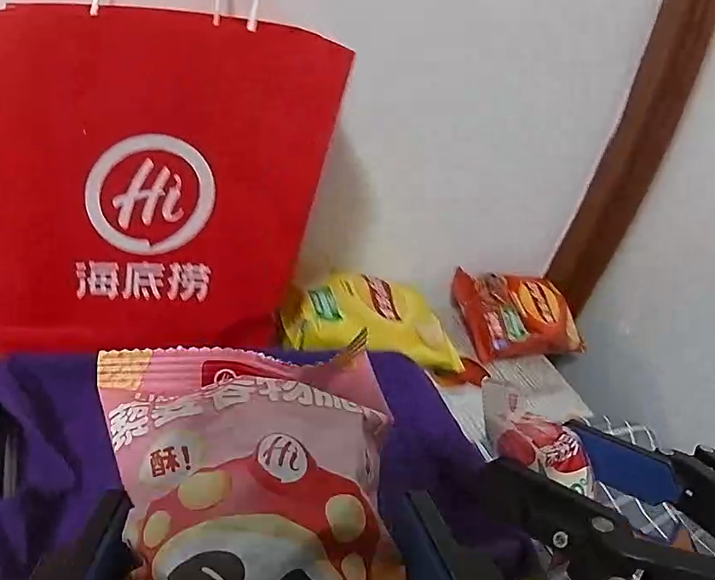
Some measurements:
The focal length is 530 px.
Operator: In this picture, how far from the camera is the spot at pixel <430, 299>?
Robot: 65.4 cm
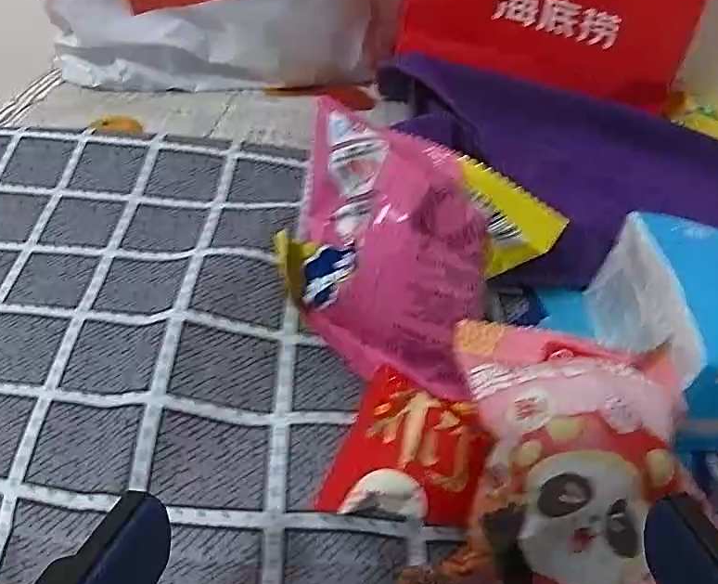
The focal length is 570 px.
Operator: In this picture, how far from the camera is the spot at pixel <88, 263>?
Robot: 22.9 cm
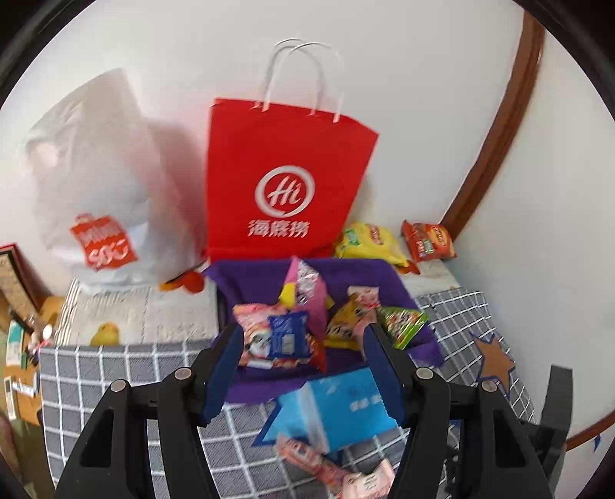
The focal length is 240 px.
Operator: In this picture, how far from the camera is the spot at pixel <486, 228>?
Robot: 54.8 cm
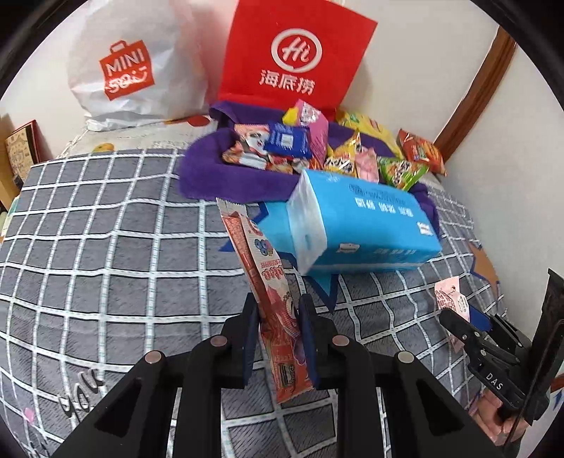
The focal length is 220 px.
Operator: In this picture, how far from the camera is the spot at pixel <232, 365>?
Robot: 6.4 cm
